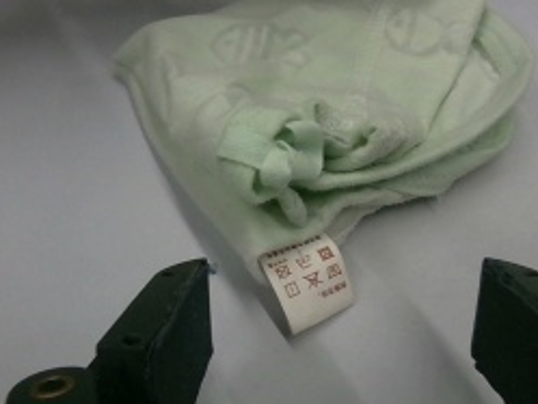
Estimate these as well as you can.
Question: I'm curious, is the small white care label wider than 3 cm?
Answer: No.

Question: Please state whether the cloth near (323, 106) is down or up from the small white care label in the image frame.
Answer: Up.

